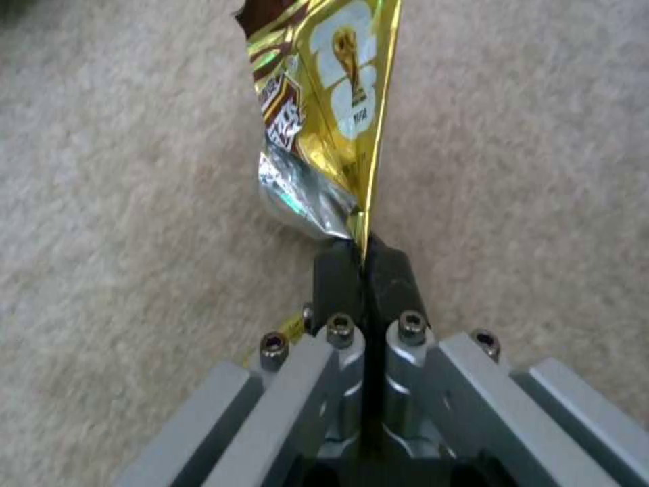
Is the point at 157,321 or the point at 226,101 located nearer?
the point at 157,321

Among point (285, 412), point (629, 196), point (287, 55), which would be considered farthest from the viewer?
point (629, 196)

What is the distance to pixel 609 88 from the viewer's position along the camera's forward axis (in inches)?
6.06

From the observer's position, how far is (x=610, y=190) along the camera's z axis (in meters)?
0.139

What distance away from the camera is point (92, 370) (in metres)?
0.109

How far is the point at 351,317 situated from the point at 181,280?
2.54 inches

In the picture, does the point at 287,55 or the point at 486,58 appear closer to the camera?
the point at 287,55

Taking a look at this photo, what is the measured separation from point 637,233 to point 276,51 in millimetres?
153

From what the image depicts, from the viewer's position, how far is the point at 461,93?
0.488 ft

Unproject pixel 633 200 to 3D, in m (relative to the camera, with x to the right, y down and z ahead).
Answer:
(0.130, -0.014, 0.138)

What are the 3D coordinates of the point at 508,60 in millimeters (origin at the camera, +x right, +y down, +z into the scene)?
(87, -66, 156)

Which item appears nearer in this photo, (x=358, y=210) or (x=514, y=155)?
(x=358, y=210)

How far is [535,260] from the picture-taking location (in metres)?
0.128

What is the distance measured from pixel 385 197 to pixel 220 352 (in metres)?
0.076

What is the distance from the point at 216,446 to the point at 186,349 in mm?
53

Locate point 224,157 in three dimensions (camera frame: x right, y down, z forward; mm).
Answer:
(-41, -27, 134)

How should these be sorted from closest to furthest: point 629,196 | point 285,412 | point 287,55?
point 285,412
point 287,55
point 629,196

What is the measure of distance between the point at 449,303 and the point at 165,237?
107mm

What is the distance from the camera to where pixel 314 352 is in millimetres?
80

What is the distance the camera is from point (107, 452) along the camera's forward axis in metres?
0.103

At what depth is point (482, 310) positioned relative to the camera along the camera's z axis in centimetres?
12.2

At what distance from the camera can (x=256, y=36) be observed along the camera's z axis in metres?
0.115

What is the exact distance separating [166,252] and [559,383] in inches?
4.82
